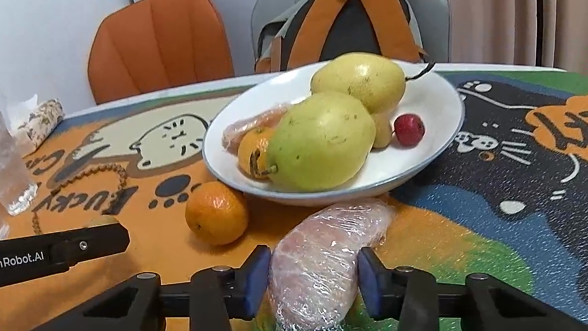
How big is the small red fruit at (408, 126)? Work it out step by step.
True span ≈ 2.5 cm
Edges: (404, 114), (415, 145)
Span in the image = √((415 − 404)² + (145 − 114)²) = 33 px
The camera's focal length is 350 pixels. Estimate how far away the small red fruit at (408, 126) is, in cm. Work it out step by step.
Distance from the camera = focal length × true span / span in the image = 350 × 2.5 / 33 = 26.5 cm
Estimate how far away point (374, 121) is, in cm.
23.3
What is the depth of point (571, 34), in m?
1.10
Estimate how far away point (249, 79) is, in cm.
47.1
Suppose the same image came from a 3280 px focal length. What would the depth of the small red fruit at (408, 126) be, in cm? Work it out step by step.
Distance from the camera = focal length × true span / span in the image = 3280 × 2.5 / 33 = 248.5 cm
